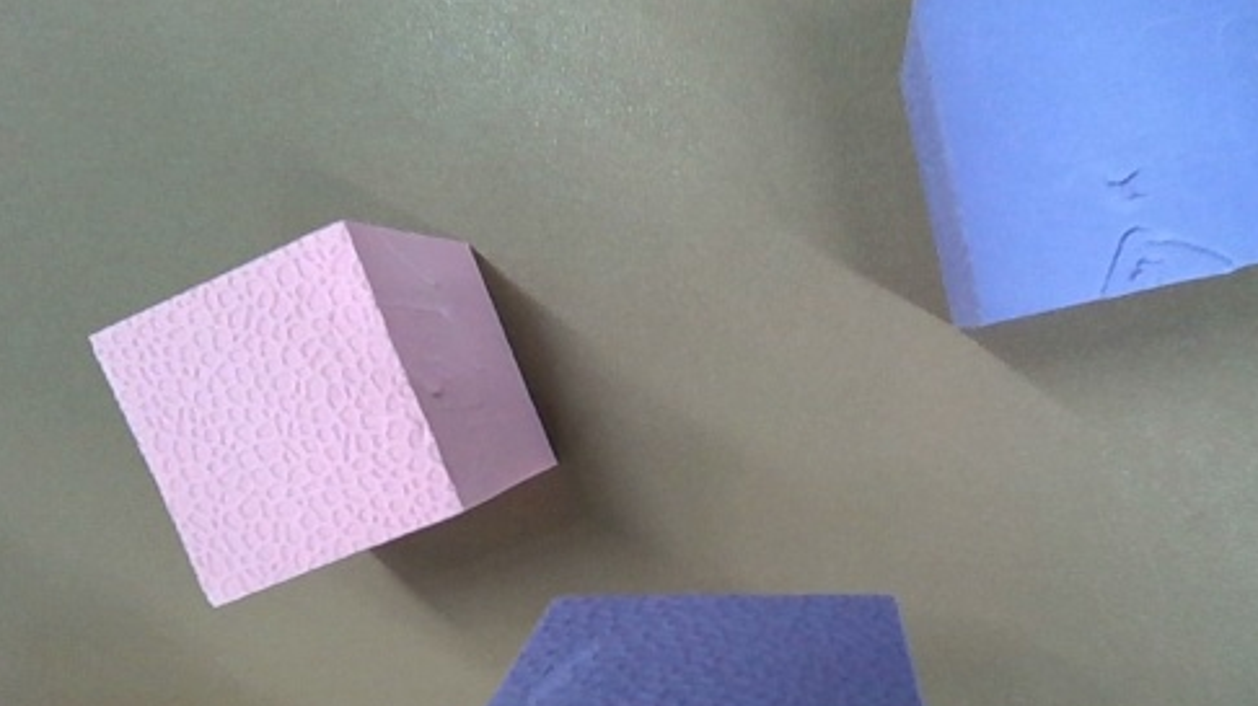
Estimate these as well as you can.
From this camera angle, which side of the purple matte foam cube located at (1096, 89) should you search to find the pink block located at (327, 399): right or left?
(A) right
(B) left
(B) left

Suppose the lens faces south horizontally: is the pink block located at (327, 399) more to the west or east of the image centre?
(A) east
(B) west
(A) east

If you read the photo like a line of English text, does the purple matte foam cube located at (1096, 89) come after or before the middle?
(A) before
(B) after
(B) after

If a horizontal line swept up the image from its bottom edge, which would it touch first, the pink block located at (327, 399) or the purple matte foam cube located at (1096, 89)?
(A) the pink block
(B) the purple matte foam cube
(A) the pink block

